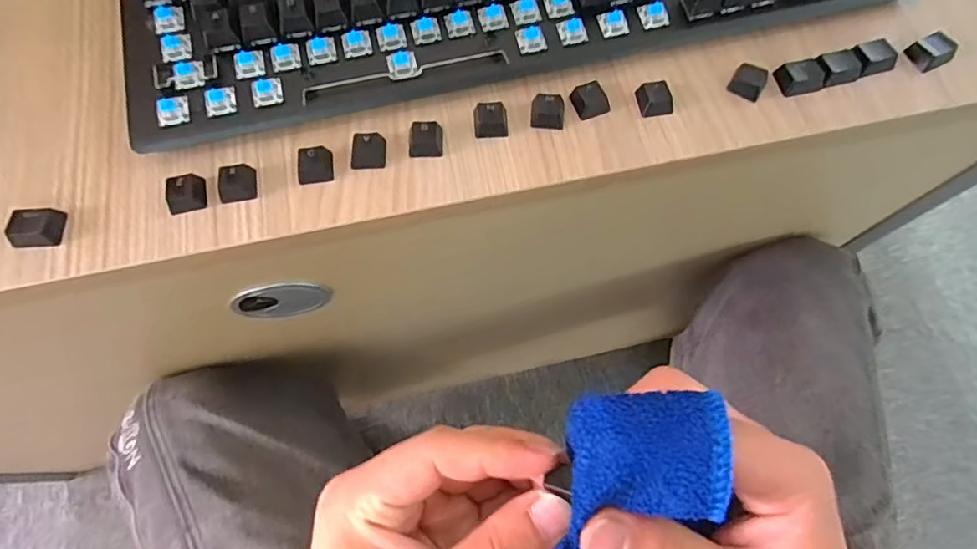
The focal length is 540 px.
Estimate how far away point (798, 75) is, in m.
0.297
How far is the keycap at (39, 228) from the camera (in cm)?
26.5
